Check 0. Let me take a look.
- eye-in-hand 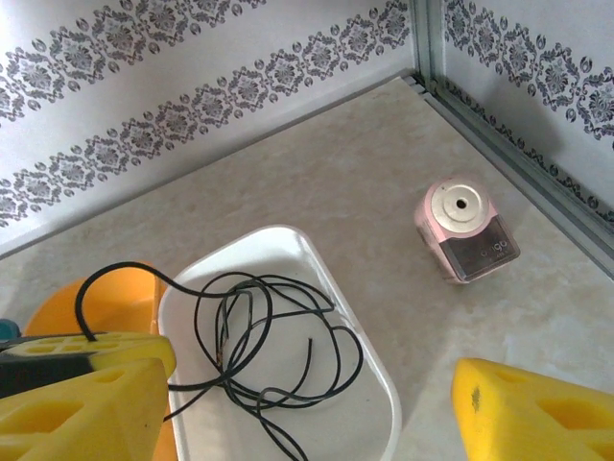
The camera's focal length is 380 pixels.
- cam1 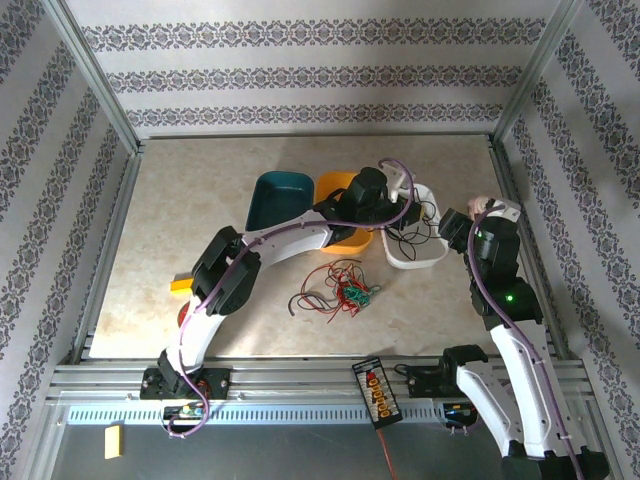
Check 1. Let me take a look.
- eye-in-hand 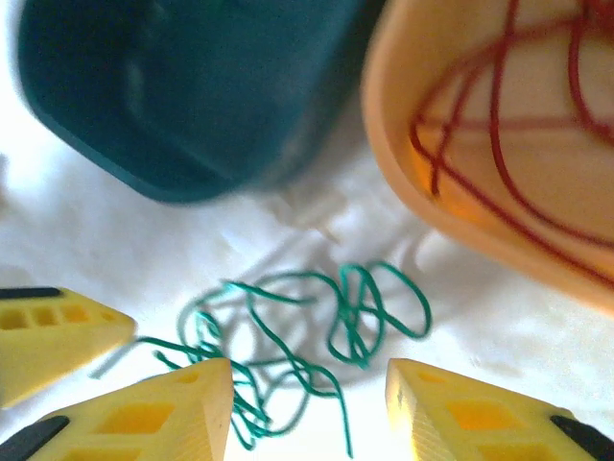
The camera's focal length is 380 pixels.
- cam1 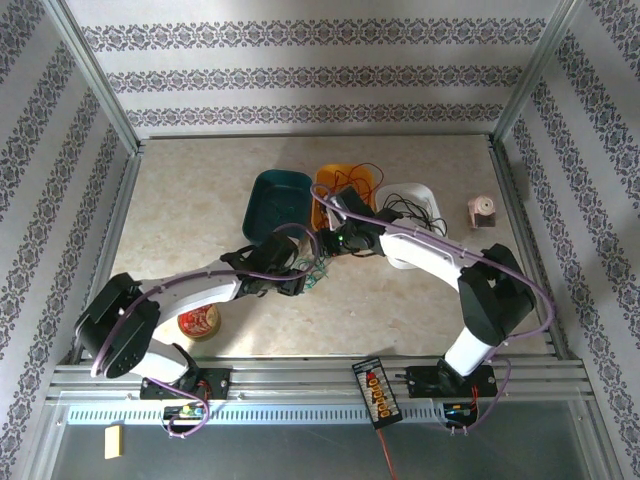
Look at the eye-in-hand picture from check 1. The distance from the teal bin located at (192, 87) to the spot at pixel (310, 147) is 3.8 inches.
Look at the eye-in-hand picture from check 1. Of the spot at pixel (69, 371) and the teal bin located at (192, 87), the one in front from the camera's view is the spot at pixel (69, 371).
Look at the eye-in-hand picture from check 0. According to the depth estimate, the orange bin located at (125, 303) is 17.8 inches from the camera.
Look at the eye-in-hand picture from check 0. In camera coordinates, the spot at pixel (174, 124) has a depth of 22.4 inches.
